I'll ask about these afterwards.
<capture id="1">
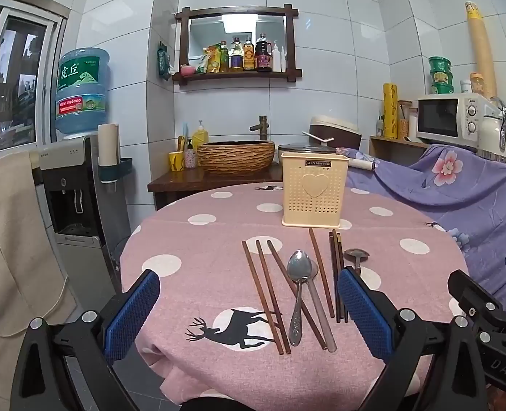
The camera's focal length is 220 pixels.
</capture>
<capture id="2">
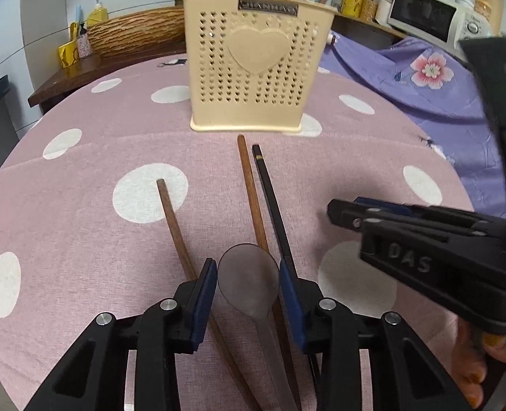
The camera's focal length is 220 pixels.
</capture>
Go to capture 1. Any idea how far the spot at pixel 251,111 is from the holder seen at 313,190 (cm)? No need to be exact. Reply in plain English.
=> Looks like 98 cm.
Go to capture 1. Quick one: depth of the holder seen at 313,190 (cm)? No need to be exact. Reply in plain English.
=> 45 cm, roughly.
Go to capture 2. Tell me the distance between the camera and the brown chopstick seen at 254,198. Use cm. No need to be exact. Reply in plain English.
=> 18 cm.
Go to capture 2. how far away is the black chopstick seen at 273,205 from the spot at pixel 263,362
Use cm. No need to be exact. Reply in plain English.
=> Approximately 12 cm.
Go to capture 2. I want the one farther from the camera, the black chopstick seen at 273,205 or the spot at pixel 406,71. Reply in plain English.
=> The spot at pixel 406,71 is further.
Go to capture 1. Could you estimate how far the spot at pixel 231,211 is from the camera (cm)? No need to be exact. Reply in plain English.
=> It's about 58 cm away.
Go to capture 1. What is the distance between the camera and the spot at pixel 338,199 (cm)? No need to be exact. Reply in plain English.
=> Roughly 45 cm.
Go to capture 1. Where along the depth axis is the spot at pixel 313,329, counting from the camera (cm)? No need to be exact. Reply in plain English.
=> About 22 cm.
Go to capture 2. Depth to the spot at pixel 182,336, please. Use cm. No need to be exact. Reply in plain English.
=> Estimated at 6 cm.
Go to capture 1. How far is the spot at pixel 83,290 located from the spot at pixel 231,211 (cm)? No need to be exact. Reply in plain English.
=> That's roughly 96 cm.
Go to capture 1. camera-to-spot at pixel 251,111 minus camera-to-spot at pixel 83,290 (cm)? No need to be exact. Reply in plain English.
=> 43 cm farther.
